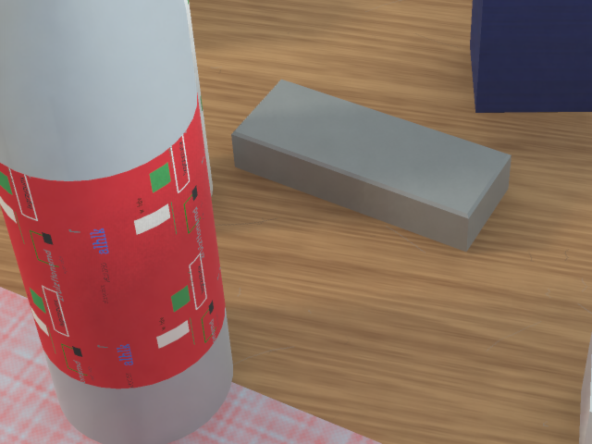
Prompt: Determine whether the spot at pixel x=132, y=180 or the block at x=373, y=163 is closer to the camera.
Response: spot at pixel x=132, y=180

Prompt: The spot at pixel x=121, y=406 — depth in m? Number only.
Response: 0.502

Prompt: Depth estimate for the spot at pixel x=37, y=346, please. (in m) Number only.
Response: 0.563

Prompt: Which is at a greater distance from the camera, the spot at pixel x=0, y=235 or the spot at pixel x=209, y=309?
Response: spot at pixel x=0, y=235

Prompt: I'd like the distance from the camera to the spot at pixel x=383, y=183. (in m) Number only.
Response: 0.592

